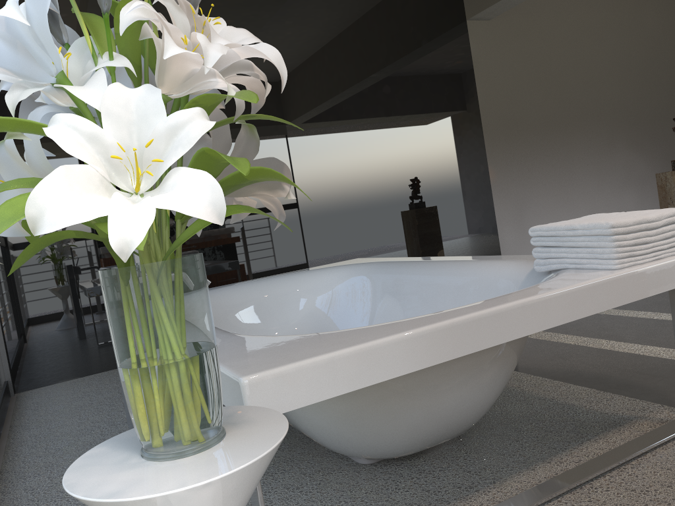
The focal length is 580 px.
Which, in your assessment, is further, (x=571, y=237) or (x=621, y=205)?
(x=621, y=205)

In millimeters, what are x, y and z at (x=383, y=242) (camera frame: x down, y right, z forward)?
(-36, 377, 4809)

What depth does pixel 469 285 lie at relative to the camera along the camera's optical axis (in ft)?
7.24

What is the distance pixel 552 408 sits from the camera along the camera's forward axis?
6.50 feet

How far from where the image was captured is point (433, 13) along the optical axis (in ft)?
16.7

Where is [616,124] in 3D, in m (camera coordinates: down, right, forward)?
(-1.29, 2.92, 6.12)

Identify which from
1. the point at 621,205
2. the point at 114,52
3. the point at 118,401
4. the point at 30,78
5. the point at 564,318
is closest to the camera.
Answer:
the point at 30,78

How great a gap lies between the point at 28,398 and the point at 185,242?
136 centimetres

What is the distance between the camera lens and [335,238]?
4616 mm

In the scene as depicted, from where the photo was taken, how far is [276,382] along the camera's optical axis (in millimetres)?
1064

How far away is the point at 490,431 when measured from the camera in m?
1.88

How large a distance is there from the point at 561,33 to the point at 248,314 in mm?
4654

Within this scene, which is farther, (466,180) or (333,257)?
(466,180)

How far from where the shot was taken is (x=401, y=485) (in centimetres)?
161

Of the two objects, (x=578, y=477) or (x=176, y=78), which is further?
(x=578, y=477)

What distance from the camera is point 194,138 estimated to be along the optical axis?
0.65m

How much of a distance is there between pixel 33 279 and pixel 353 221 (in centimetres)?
231

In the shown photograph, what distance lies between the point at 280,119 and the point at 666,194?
398cm

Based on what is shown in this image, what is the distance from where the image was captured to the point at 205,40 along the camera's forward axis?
0.70 metres

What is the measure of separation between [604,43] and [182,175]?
648 cm

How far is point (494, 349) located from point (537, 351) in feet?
4.08

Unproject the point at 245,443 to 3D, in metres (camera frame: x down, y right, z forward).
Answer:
(0.26, -0.12, 0.79)

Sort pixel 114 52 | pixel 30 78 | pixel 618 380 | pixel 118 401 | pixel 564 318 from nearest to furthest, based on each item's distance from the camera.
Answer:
pixel 30 78 < pixel 114 52 < pixel 564 318 < pixel 618 380 < pixel 118 401
